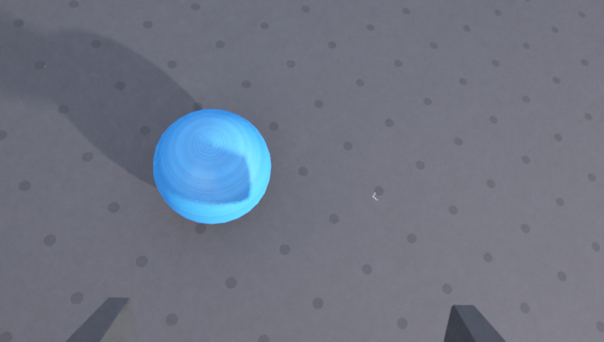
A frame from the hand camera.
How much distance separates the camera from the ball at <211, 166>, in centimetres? about 16 cm
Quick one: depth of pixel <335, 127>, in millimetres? about 236 mm
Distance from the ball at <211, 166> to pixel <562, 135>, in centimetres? about 23 cm
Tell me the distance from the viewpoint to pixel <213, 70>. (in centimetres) about 24 cm
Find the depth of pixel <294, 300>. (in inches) about 8 in
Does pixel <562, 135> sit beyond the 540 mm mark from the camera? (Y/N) N
